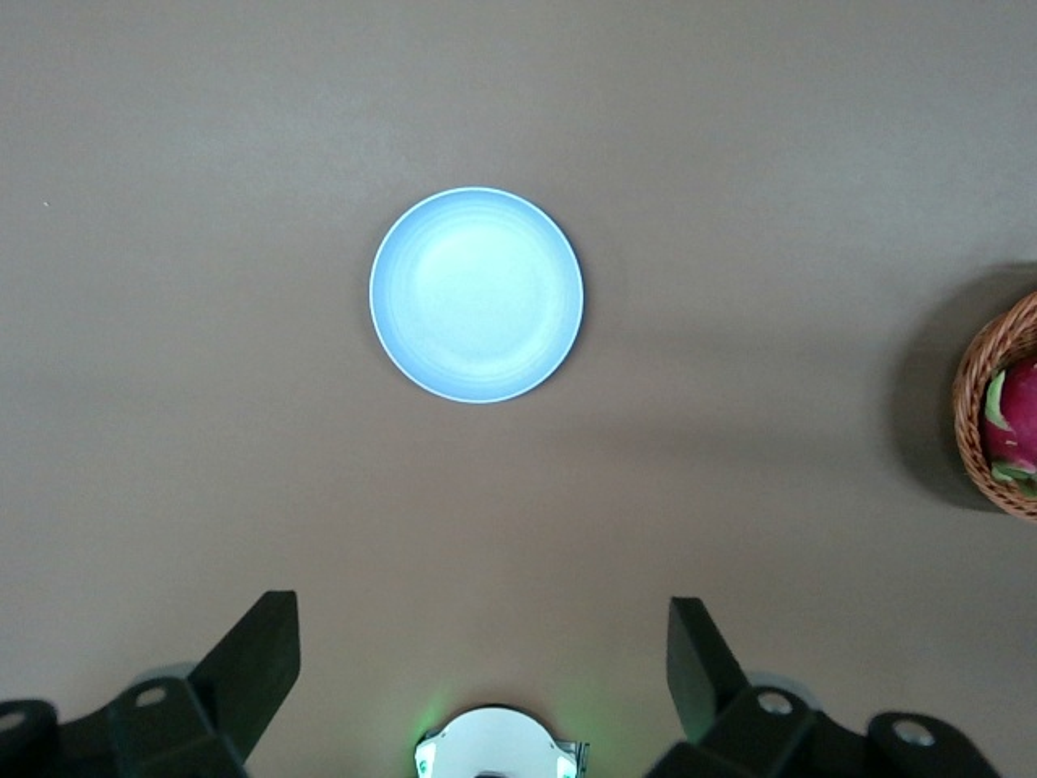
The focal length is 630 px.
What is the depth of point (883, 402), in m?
0.616
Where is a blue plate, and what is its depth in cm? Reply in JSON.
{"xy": [477, 294], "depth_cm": 60.0}
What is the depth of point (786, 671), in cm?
69.6
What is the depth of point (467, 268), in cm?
59.5
